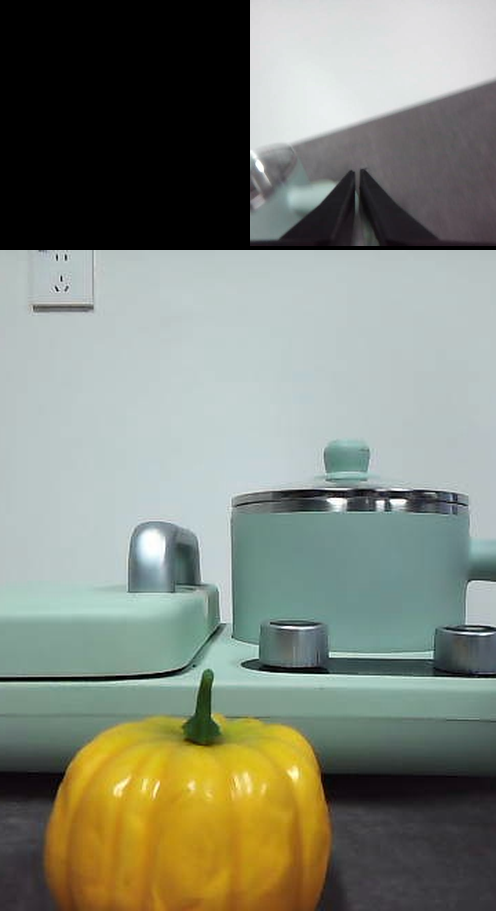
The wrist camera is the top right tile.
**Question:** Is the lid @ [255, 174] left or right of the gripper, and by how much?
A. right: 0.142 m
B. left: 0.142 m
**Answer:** B. left: 0.142 m

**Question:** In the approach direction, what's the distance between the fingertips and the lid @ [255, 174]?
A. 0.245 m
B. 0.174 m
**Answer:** B. 0.174 m

